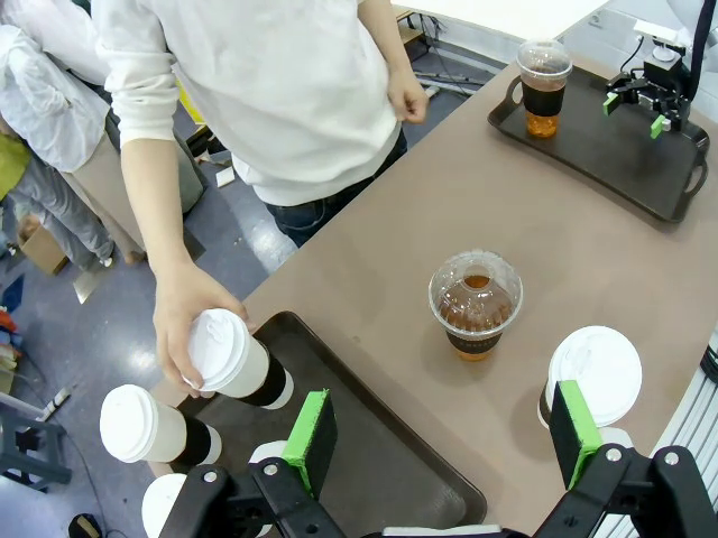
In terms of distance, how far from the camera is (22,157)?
1.400 meters

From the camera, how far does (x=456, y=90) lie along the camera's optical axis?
2209 mm

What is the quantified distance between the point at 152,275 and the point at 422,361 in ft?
6.199

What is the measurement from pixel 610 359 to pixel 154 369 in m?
1.836

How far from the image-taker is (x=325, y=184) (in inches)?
29.15

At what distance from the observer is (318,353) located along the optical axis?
54.9cm

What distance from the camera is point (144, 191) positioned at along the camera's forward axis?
47.0 centimetres

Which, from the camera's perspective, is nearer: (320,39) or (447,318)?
(447,318)

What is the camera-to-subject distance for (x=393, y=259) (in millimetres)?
604

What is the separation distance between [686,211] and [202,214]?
213.0cm

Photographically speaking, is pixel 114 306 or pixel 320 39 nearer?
pixel 320 39

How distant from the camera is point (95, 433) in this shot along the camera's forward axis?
1578 mm

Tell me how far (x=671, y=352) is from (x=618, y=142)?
15.32 inches

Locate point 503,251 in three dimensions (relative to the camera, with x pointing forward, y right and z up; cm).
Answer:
(56.3, 20.9, 3.4)

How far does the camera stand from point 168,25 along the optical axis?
42.3cm

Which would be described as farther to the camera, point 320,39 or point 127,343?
point 127,343

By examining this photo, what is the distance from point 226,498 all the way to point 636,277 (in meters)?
0.587

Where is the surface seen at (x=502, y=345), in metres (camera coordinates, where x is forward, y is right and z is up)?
(0.497, 0.184, -0.091)

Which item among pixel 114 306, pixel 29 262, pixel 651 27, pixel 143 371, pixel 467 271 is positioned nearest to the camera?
pixel 467 271

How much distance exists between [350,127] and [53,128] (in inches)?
50.78

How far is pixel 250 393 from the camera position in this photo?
44.3cm

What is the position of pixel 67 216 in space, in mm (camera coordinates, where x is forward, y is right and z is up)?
(1811, -1589, 318)

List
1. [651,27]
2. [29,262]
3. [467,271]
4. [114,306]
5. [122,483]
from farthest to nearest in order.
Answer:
1. [29,262]
2. [114,306]
3. [122,483]
4. [651,27]
5. [467,271]
